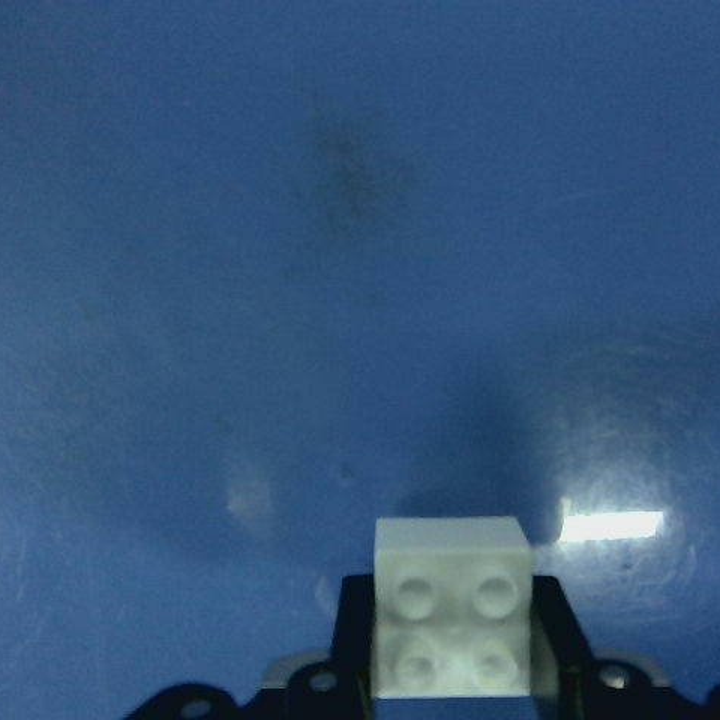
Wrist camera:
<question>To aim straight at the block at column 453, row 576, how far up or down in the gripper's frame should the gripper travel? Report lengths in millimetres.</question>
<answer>14 millimeters up</answer>
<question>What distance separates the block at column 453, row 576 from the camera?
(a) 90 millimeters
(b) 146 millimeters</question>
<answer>b</answer>
